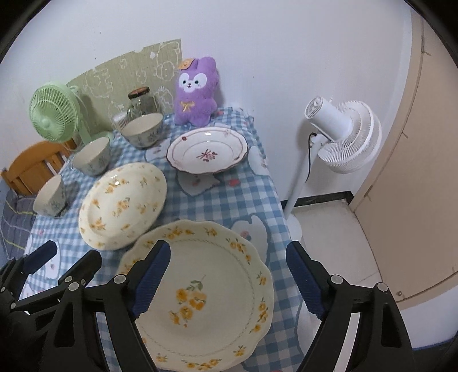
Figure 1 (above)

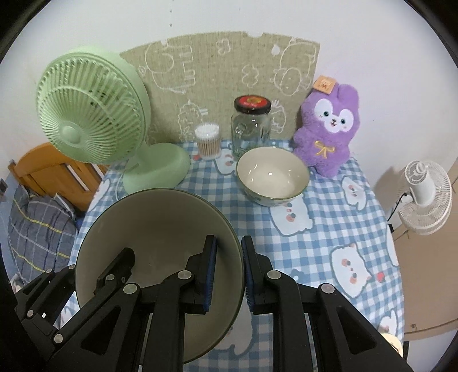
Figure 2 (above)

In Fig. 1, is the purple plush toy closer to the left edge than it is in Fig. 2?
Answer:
yes
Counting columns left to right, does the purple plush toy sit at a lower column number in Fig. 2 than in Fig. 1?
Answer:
no
